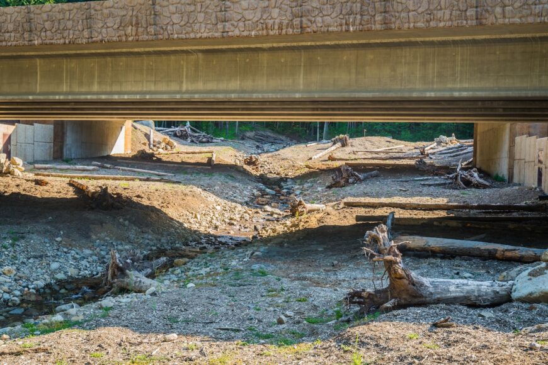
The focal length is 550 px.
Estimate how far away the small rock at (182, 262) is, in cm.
1223.4
